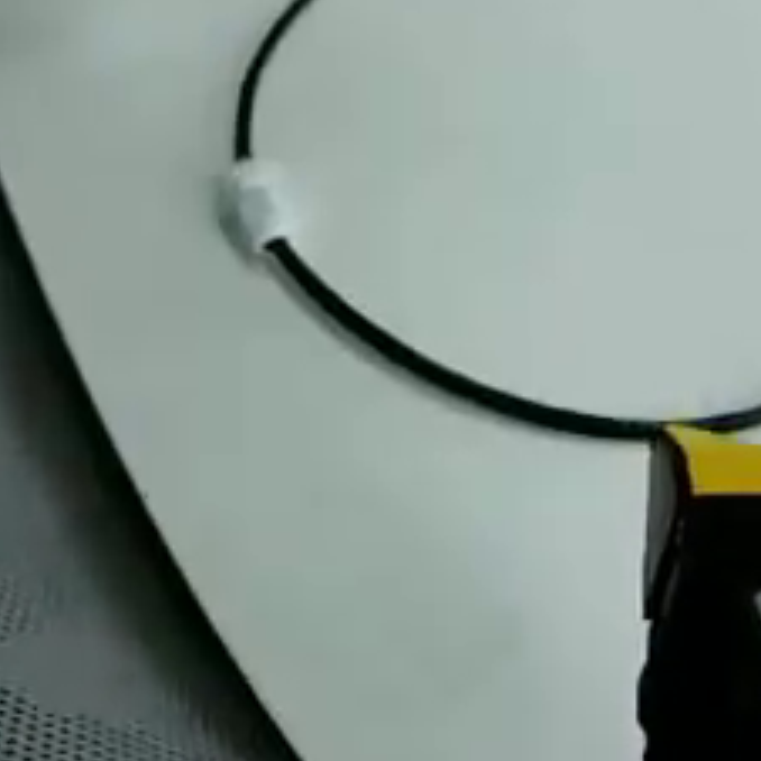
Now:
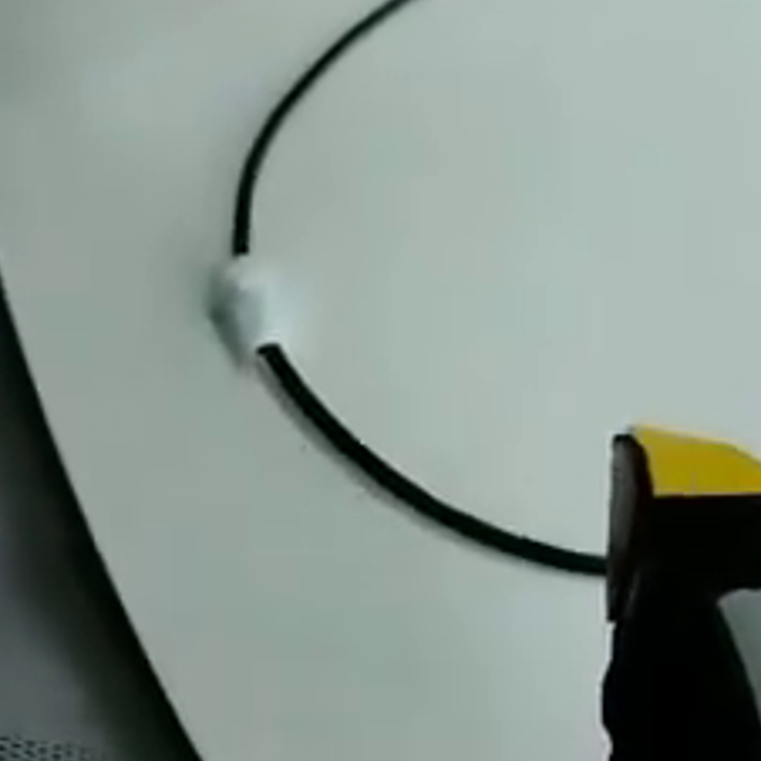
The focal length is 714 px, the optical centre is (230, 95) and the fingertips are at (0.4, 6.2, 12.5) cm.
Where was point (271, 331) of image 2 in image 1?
[277, 227]
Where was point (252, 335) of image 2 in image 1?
[258, 233]
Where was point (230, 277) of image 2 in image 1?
[235, 180]
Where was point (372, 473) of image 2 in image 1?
[385, 352]
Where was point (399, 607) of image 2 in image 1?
[424, 488]
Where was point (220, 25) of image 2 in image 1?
out of view
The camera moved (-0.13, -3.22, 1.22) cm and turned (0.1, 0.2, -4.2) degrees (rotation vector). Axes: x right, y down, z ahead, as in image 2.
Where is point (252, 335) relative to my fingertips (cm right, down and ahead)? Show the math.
Match in image 1: (258, 233)
Lens distortion: too large to triangulate
Depth ≈ 22.6 cm
Right of the camera ≈ 0.7 cm
Down from the camera ≈ 7.9 cm
Offset = (right, down, depth) − fingertips = (0.7, 7.9, 22.6) − (0.4, 6.2, 12.5) = (0.3, 1.7, 10.1) cm
If I closed now, would that point be between the fingertips? no
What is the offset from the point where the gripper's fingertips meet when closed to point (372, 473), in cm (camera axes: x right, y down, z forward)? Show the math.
Match in image 1: (385, 352)
Lens distortion: too large to triangulate
Depth ≈ 19.0 cm
Right of the camera ≈ 4.2 cm
Down from the camera ≈ 11.3 cm
Offset = (right, down, depth) − fingertips = (4.2, 11.3, 19.0) − (0.4, 6.2, 12.5) = (3.8, 5.1, 6.5) cm
If I closed now, would that point be between the fingertips? no
